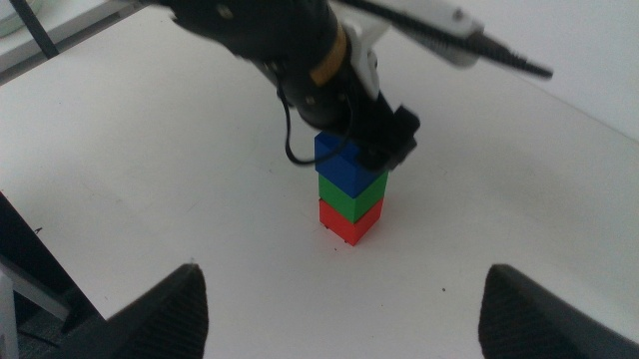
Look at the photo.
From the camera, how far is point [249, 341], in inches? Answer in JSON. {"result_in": 17.8}
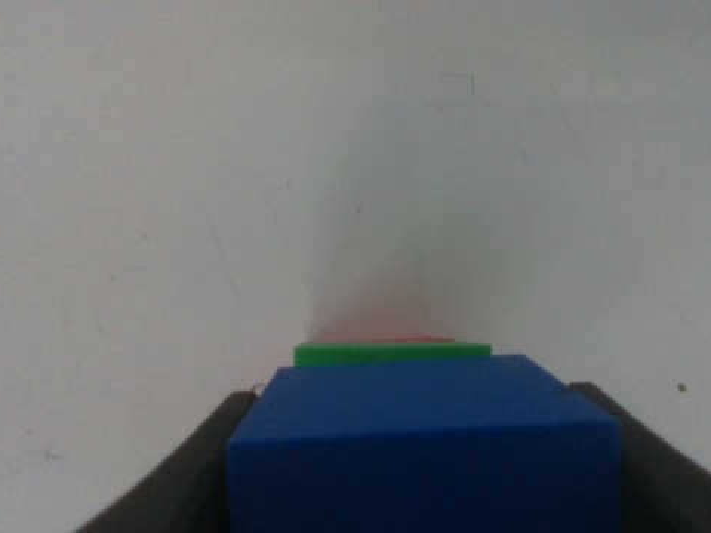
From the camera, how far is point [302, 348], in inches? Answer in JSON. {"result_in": 9.8}
